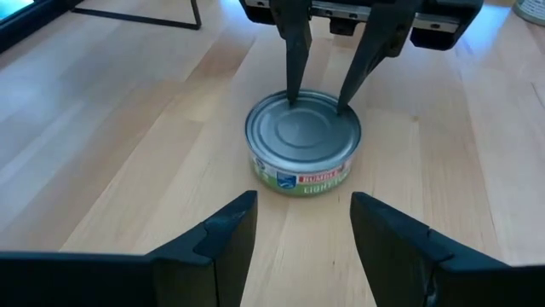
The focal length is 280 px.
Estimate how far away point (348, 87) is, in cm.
20.9
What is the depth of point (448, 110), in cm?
25.1
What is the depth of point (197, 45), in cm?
32.4
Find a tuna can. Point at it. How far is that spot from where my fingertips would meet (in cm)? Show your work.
Where the fingertips would meet: at (300, 204), depth ≈ 11.0 cm
Tuna can: at (303, 139), depth ≈ 19.5 cm
Forward = object depth − fingertip depth = 19.5 − 11.0 = 8.5 cm
Right of the fingertips ≈ 1.0 cm
Down from the fingertips ≈ -3.1 cm
Straight-line distance = √(forward² + right² + down²) = √(8.5² + 1.0² + (-3.1)²) = 9.1 cm
